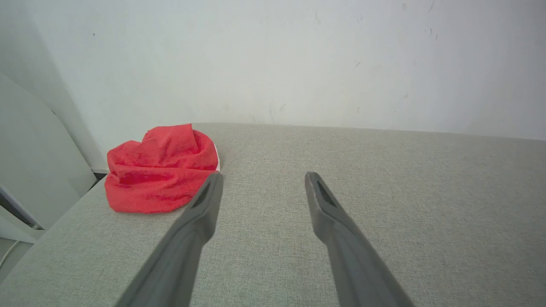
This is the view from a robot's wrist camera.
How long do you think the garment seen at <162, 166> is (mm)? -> roughly 174mm
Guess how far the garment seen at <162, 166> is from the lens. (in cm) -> roughly 29.5cm
